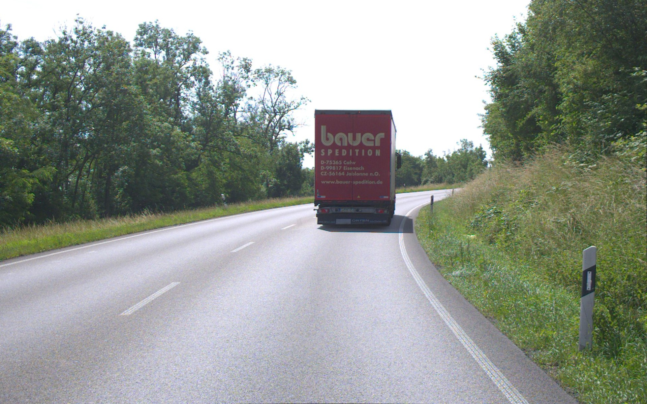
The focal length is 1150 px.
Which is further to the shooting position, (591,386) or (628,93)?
(628,93)

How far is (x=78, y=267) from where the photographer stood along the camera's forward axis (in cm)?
2060

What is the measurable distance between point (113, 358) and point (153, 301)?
4.79 m

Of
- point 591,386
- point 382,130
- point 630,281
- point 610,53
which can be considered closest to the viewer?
point 591,386

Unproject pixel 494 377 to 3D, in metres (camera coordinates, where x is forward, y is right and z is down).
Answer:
(9.26, 1.39, 1.43)

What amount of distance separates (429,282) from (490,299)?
9.52ft

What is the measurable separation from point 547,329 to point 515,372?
213 centimetres

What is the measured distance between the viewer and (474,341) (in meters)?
11.3

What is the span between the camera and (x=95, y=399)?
8.17 m

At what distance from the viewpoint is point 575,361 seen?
32.7 ft

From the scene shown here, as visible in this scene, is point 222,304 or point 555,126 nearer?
point 222,304

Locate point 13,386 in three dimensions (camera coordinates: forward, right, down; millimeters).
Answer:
(8635, -2300, 1405)

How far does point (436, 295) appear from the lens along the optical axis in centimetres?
1595

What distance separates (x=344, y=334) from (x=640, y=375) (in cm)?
359

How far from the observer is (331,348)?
10.8m

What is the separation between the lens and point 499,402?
317 inches

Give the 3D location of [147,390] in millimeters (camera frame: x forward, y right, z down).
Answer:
(8569, -1290, 1420)

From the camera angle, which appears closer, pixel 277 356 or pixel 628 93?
pixel 277 356

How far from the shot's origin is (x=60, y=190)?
3063 inches

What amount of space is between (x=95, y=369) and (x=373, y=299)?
6389mm

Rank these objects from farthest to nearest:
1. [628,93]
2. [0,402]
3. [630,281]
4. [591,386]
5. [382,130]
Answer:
1. [382,130]
2. [628,93]
3. [630,281]
4. [591,386]
5. [0,402]

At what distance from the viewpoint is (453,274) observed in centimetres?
1934

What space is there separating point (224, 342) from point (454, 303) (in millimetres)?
4713
